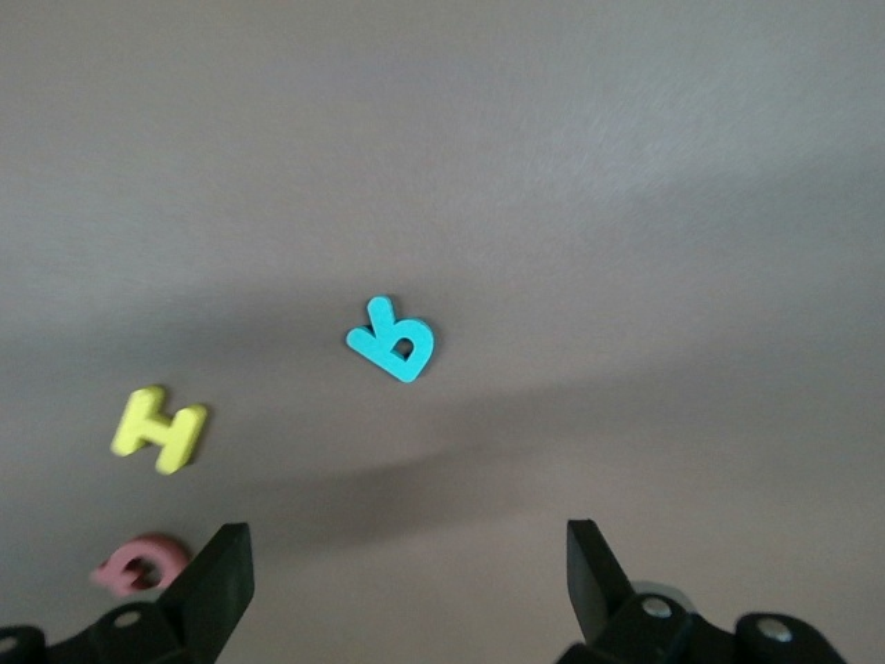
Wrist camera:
### I need to point straight at the small yellow hooked foam letter located at (145,425). How much left/right, how much up/down? Roughly is fine. Spell it out.
left twelve centimetres, up one centimetre

### Guess how far the small yellow hooked foam letter located at (145,425) is from the lens. Roughly is fine. Spell it out.
twenty-three centimetres

